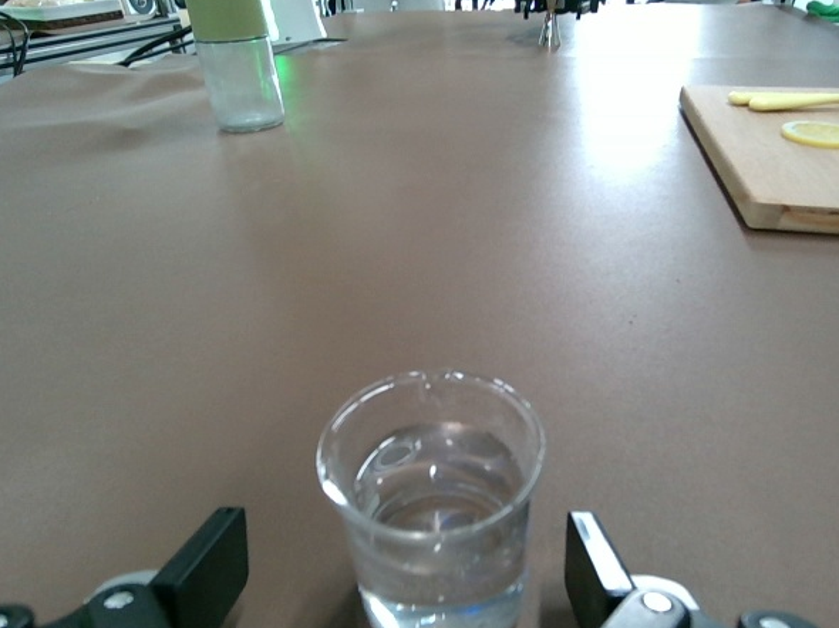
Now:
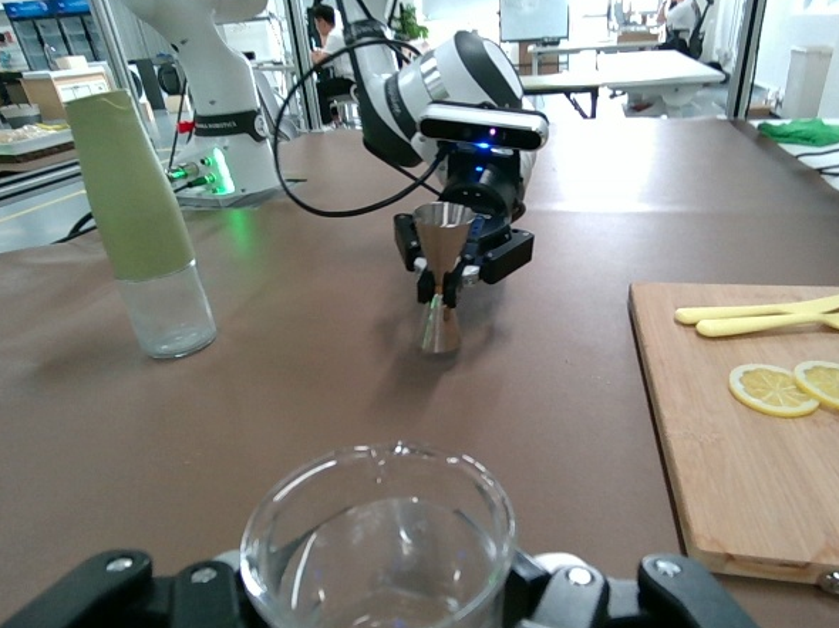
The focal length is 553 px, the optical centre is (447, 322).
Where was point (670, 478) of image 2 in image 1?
[727, 184]
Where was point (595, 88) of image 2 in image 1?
out of view
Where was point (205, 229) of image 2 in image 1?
hidden
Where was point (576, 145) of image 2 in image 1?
[617, 21]
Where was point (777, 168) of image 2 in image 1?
[825, 34]
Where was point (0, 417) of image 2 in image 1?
[95, 160]
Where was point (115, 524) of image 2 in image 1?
[222, 209]
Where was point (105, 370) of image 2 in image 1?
[184, 137]
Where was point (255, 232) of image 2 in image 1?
[304, 67]
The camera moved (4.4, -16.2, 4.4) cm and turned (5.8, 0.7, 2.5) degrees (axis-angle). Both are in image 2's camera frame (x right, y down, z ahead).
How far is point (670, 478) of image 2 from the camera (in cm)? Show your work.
Same point in image 1: (727, 184)
Lens distortion: small
Without the rotation = (727, 184) rotated by (-5.8, -0.7, -2.5) degrees = (708, 231)
Disparity in y = 231 - 478 = -247 px
Pixels from centre = 231 - 322 = -91 px
Depth = (focal length * move down - pixels from centre * move ahead) / disparity = (553 * (-16.2) - (-91) * 4.4) / (-247) = (-8958.6 - (-400.4)) / (-247) = -8558.2 / (-247) = 34.6 cm
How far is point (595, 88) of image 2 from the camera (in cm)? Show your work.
Same point in image 1: out of view, so can't triangulate
Estimated depth ≈ 244.6 cm
